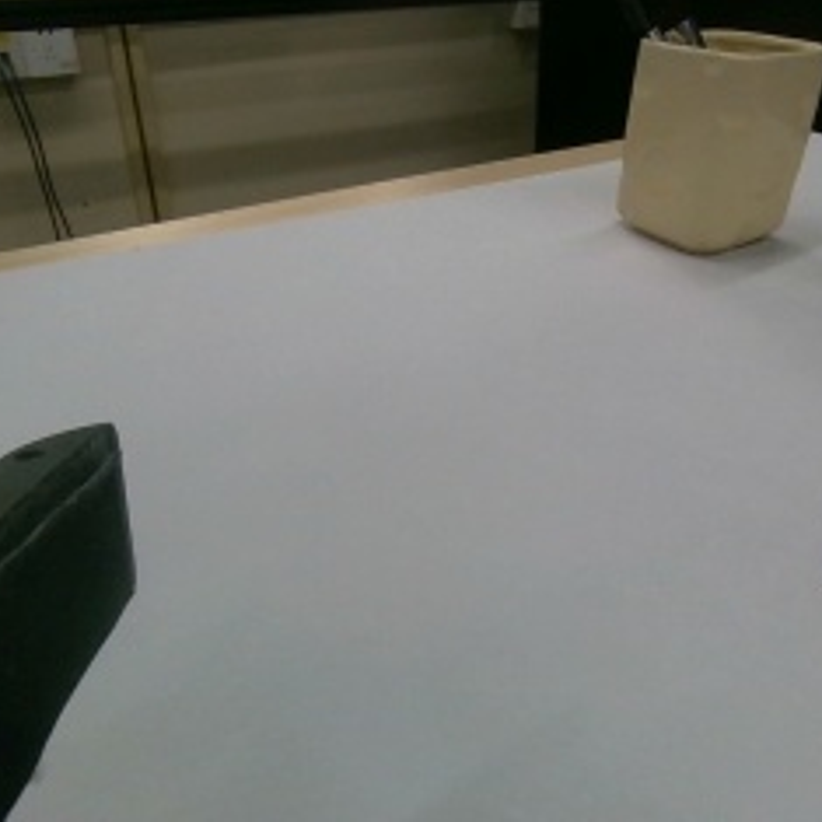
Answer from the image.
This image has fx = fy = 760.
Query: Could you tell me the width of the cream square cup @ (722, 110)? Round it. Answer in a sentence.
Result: The estimated width of the cream square cup @ (722, 110) is 10 cm.
